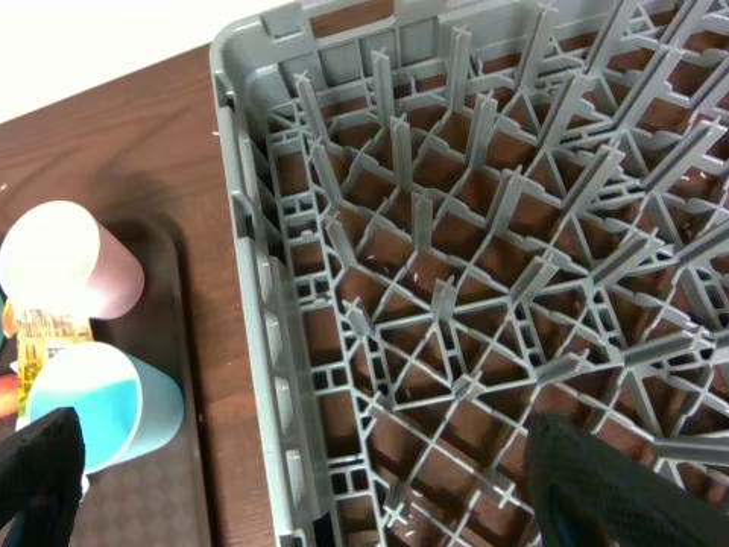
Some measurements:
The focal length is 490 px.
[request] Measured only along the gripper's pointing direction, how far away from the fingertips is the pink cup @ (64,256)?
a) 73.2 centimetres b) 26.8 centimetres c) 44.3 centimetres d) 16.2 centimetres
[reply] b
[request] If I wanted my jaws lined up with the grey rack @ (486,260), how far would I slide sideways?
a) left by 12.1 centimetres b) right by 12.1 centimetres
[reply] b
[request] I need to center on the light-blue cup @ (125,397). Shift left or right?
a) left b) right
[reply] a
